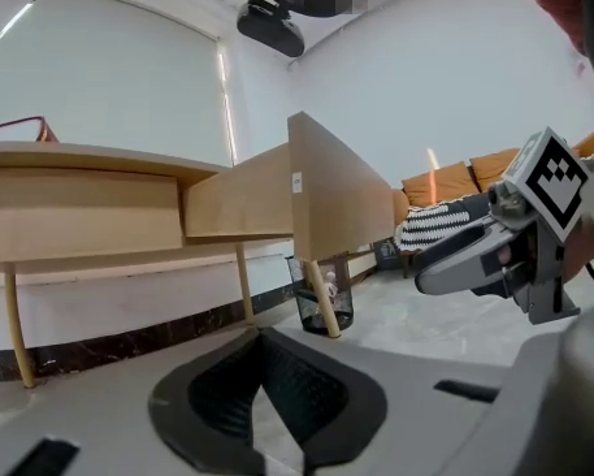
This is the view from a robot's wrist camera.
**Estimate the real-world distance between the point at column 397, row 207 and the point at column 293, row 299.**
approx. 85.6 cm

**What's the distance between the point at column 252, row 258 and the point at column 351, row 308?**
approx. 55.5 cm

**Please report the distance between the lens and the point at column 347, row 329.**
approx. 62.6 cm

